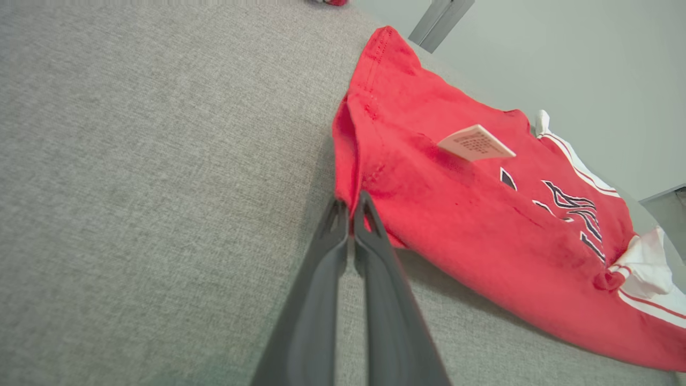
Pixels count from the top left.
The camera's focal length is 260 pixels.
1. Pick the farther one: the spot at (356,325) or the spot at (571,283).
the spot at (571,283)
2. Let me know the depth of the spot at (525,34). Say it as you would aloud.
twenty-two inches
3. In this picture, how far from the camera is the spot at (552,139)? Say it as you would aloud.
thirteen inches
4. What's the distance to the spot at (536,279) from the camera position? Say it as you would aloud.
seven inches
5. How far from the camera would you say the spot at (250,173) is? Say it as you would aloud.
five inches
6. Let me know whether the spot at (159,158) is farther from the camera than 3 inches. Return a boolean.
true
